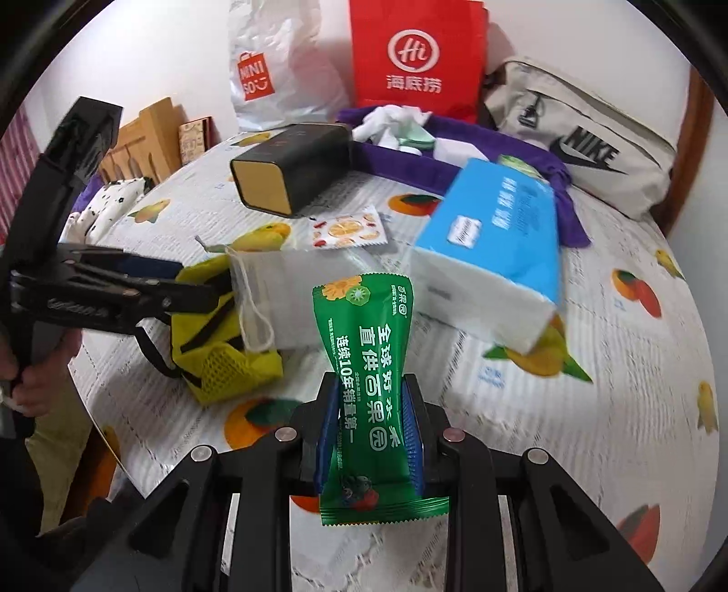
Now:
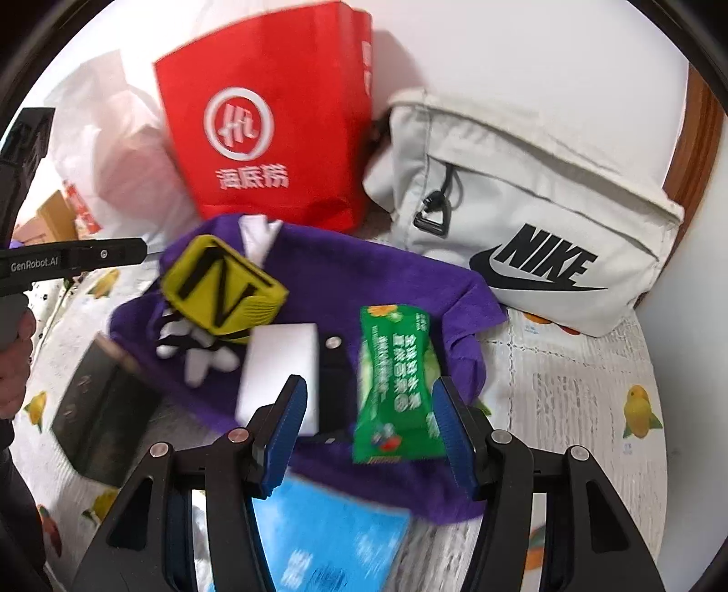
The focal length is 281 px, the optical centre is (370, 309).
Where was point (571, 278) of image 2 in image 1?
[606, 161]
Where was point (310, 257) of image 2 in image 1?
[452, 133]
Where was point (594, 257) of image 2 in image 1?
[617, 151]
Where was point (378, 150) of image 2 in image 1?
[492, 87]
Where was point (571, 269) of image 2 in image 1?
[605, 156]
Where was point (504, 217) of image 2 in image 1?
[567, 122]
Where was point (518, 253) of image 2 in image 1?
[575, 141]
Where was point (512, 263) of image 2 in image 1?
[572, 146]
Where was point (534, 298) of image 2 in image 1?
[586, 173]
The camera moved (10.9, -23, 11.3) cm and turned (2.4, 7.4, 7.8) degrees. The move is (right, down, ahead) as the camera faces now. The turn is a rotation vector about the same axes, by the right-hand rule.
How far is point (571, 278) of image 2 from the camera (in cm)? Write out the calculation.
Match in image 1: (606, 161)
Lens distortion: too large to triangulate
Depth ~ 20.5 cm
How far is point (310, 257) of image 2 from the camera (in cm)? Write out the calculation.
Match in image 1: (452, 133)
Lens distortion: too large to triangulate
Depth ~ 29.3 cm
